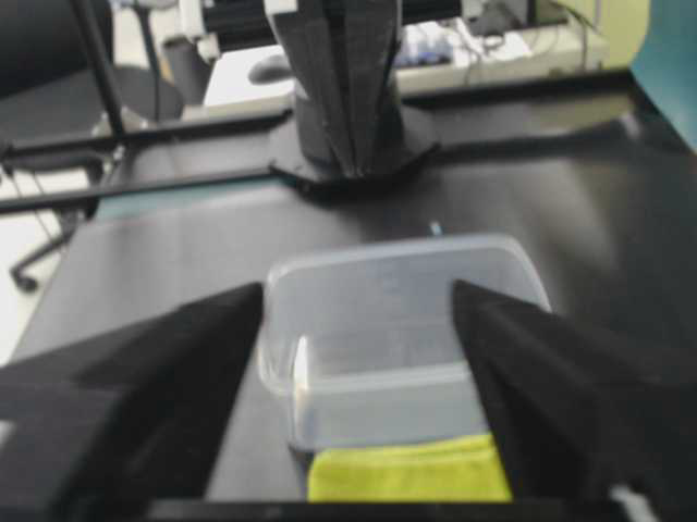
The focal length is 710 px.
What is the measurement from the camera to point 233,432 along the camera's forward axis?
0.510 meters

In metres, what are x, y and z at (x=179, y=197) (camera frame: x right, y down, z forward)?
(-0.179, -0.080, 0.766)

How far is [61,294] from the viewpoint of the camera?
658mm

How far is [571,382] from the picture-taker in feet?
0.294

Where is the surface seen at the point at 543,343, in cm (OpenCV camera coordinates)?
(2.9, 1.0, 10.3)

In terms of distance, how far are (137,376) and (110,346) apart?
14mm

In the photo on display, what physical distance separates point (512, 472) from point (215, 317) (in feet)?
0.188

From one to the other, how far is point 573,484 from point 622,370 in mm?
33

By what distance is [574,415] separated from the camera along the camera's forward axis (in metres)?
0.089

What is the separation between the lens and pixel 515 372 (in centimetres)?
11.4

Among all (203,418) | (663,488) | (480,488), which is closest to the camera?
(663,488)

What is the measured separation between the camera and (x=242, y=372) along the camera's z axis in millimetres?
145

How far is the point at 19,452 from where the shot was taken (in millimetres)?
80

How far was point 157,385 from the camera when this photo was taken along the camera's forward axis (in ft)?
0.319

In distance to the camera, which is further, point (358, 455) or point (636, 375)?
point (358, 455)

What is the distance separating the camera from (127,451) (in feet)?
0.294

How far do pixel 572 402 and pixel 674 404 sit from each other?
1.3cm

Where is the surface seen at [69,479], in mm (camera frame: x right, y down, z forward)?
(-31, 23, 79)

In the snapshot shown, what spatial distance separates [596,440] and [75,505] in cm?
6.0

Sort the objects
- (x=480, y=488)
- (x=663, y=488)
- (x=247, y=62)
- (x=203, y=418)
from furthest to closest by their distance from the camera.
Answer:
(x=247, y=62), (x=480, y=488), (x=203, y=418), (x=663, y=488)

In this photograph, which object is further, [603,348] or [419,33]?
[419,33]

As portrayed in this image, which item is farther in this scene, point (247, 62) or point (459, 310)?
point (247, 62)

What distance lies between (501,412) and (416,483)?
34.8 cm
